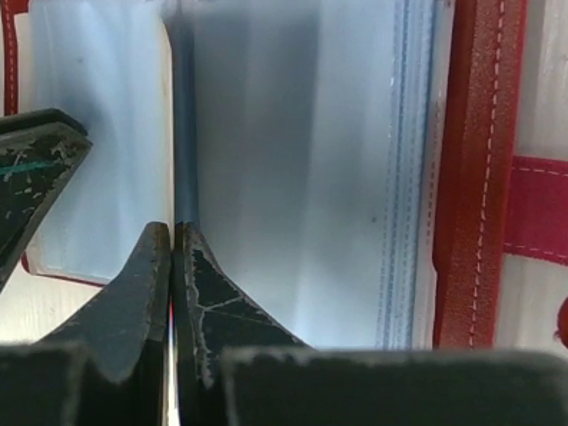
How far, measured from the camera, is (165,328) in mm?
87

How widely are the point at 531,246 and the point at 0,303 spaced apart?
0.721 feet

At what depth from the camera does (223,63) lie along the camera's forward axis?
160mm

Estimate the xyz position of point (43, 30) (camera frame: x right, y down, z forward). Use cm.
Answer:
(-7.5, -5.7, 18.1)

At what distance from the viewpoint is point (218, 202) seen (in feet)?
0.571

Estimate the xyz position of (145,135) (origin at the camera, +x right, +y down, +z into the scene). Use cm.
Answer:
(-4.1, -2.3, 17.6)

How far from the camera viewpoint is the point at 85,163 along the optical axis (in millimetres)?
188

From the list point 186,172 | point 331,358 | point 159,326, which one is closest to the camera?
point 331,358

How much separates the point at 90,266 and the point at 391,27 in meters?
0.124

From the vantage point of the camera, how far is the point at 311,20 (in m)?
0.144

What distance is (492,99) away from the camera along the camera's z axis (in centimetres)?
13.2

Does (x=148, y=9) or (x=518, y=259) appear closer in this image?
(x=518, y=259)

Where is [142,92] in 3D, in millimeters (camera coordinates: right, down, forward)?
(-41, -35, 171)

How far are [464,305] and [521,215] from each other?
2.5cm

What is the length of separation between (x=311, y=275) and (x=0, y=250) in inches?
3.60

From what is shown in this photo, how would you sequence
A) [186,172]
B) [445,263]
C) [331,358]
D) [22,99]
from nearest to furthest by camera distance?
[331,358]
[445,263]
[186,172]
[22,99]

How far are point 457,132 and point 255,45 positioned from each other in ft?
0.171

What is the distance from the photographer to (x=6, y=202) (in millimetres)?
171

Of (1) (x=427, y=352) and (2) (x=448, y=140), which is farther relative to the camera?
(2) (x=448, y=140)

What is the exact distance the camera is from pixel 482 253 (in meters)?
0.143

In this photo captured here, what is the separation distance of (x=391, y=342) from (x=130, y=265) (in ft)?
0.252

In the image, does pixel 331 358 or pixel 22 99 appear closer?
pixel 331 358

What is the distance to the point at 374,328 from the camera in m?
0.162
